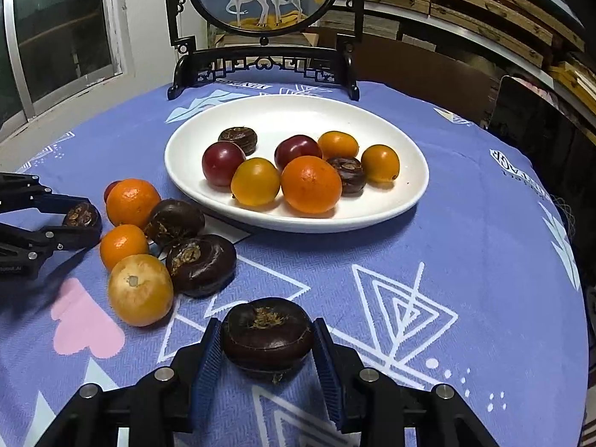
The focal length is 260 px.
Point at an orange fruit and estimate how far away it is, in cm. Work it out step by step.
Position in the image: (309, 184)
Endpoints: (280, 184), (341, 184)
Size in pixels = 341 − 280 = 61 px
Actual size ≈ 4.4 cm
Distance from the camera = focal length × actual size / size in pixels = 260 × 4.4 / 61 = 18.8 cm
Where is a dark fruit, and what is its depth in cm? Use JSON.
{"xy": [201, 265], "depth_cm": 15.3}
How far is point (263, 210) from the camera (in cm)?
19.8
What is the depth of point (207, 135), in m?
0.270
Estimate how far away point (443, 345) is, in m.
0.134
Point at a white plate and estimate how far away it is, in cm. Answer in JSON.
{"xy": [277, 117], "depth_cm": 30.6}
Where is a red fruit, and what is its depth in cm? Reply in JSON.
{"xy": [298, 146], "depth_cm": 20.0}
